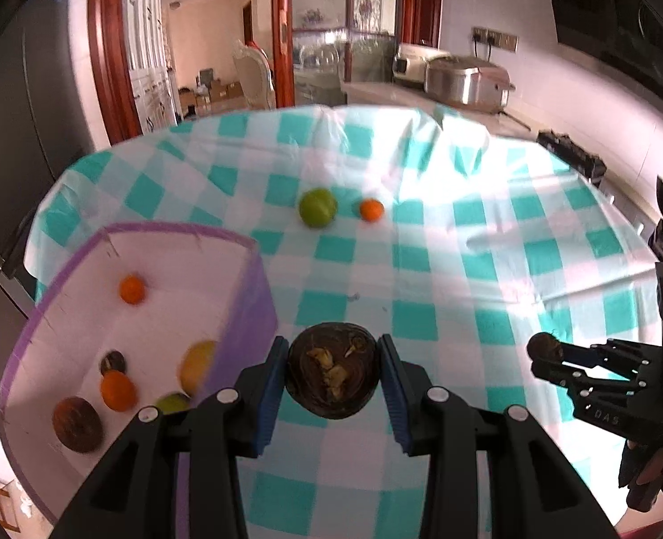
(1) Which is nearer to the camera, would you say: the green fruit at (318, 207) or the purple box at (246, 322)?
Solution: the purple box
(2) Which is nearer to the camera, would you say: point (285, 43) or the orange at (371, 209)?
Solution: the orange at (371, 209)
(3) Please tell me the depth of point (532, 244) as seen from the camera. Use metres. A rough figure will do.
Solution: 0.34 metres
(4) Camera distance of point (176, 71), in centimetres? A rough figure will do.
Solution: 341 centimetres
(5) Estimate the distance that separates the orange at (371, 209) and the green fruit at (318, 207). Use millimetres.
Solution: 90 millimetres
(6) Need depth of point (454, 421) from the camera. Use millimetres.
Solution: 60 millimetres
